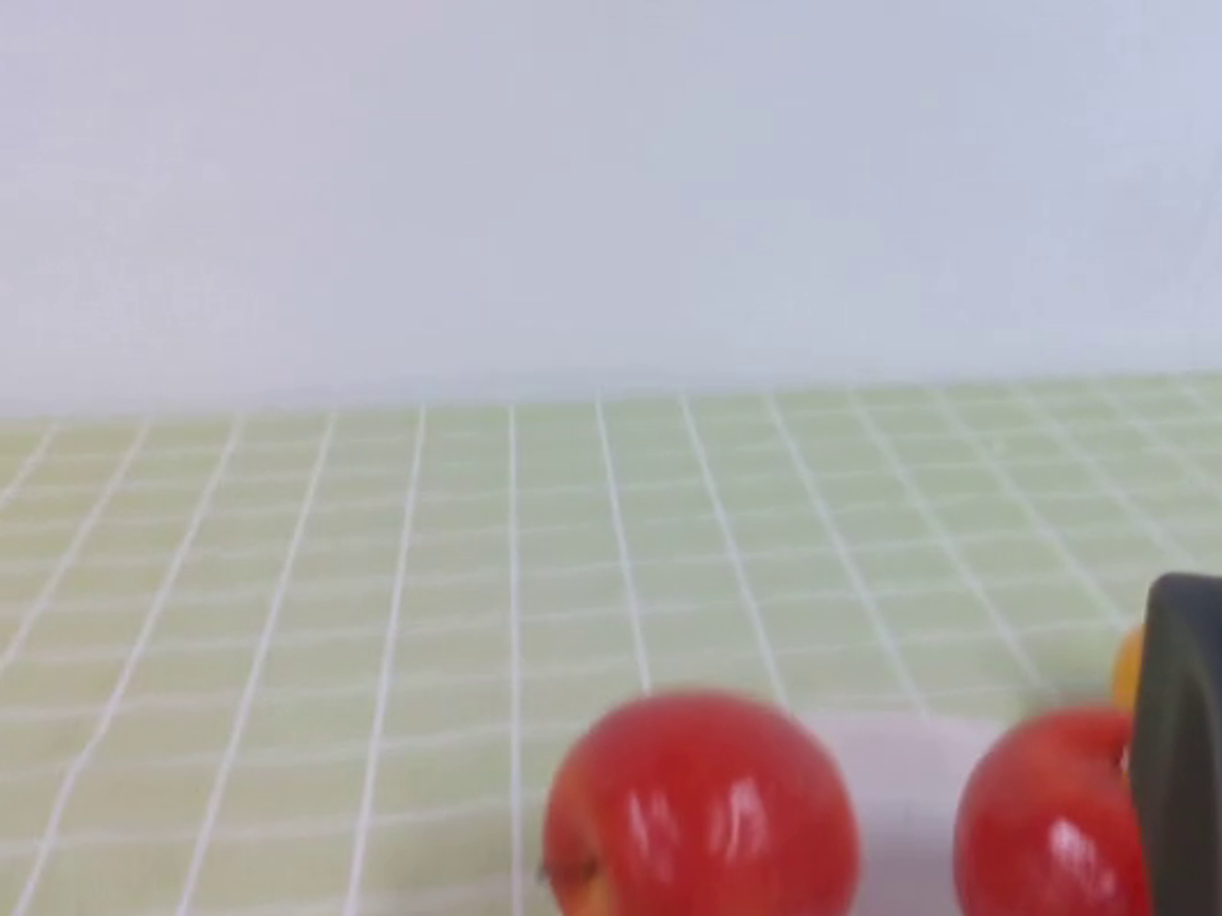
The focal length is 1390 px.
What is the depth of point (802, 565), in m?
0.590
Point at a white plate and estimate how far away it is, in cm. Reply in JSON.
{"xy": [907, 762], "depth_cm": 45.0}
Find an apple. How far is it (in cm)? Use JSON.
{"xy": [698, 804], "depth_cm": 33.0}
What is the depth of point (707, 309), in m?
0.756
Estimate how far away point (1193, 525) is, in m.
0.616
